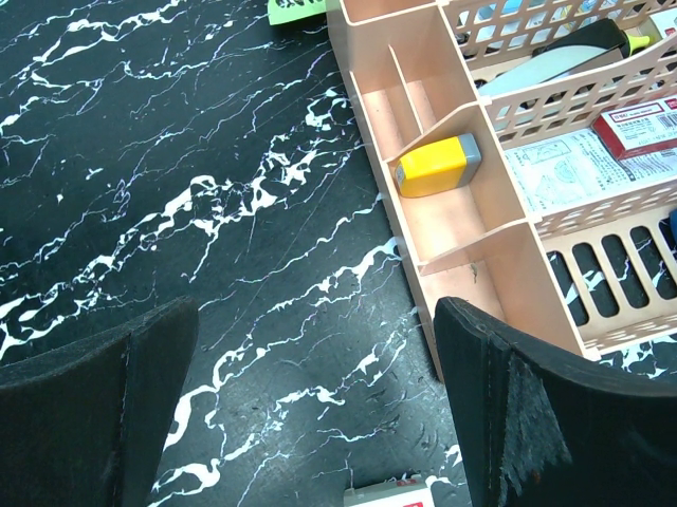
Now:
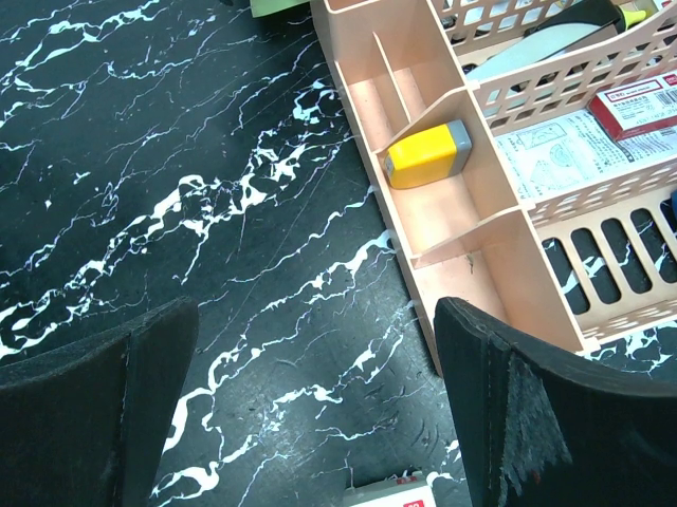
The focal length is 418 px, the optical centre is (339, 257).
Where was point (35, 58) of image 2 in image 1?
[53, 54]
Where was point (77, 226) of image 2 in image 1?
[88, 221]
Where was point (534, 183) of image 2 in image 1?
[539, 197]
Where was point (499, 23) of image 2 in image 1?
[509, 42]
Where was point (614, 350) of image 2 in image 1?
[610, 362]
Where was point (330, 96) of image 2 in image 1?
[342, 105]
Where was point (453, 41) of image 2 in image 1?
[465, 57]
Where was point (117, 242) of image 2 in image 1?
[127, 238]
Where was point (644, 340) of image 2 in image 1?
[640, 354]
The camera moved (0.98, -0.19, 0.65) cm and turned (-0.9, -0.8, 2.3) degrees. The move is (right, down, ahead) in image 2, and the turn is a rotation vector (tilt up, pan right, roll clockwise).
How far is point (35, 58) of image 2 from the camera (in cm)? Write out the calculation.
In image 1: (53, 54)
Lens distortion: small
Corrected for the turn = (53, 54) rotated by (0.9, 0.8, -2.3) degrees = (51, 59)
Shift in x = 51 − 35 = 16 px
Pixels from centre = 51 − 339 = -288 px
Depth = (focal length × move right − pixels from centre × move ahead) / shift = (418 × 0.98 − (-288) × 0.65) / 16 = (409.64 − (-187.2)) / 16 = 596.84 / 16 = 37.3 cm
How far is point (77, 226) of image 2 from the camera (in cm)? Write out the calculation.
In image 1: (88, 221)
Lens distortion: small
Corrected for the turn = (88, 221) rotated by (0.9, 0.8, -2.3) degrees = (94, 225)
Shift in x = 94 − 77 = 17 px
Pixels from centre = 94 − 339 = -245 px
Depth = (focal length × move right − pixels from centre × move ahead) / shift = (418 × 0.98 − (-245) × 0.65) / 17 = (409.64 − (-159.25)) / 17 = 568.89 / 17 = 33.5 cm
